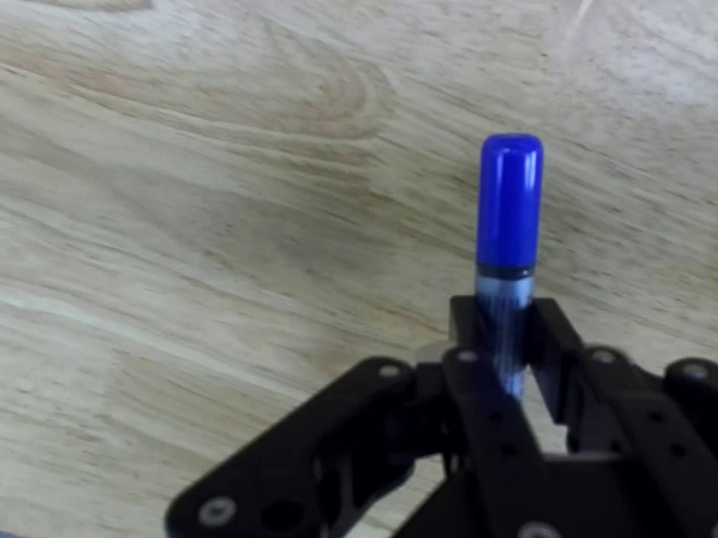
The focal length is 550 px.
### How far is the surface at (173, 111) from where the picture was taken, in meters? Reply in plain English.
From where the picture was taken, the surface at (173, 111) is about 0.219 m away.

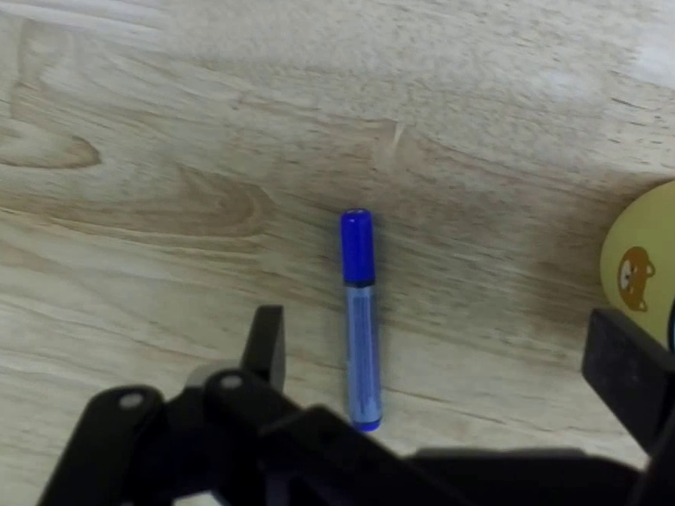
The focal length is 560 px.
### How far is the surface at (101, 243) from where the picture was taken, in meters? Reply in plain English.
From where the picture was taken, the surface at (101, 243) is about 0.311 m away.

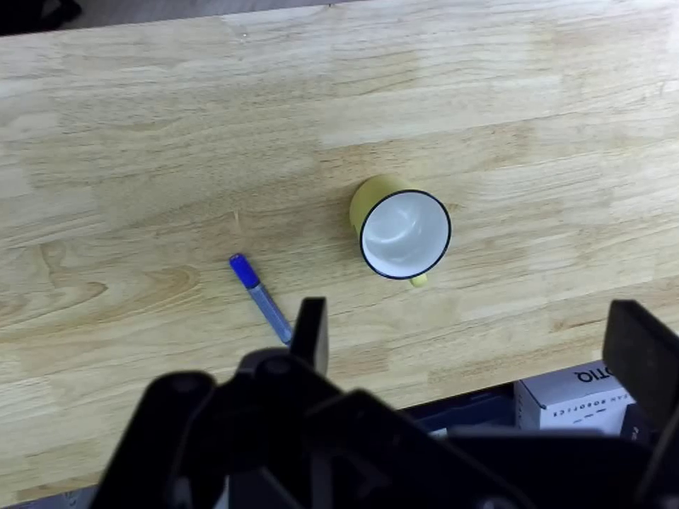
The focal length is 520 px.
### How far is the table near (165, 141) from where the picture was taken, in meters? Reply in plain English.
From where the picture was taken, the table near (165, 141) is about 0.523 m away.

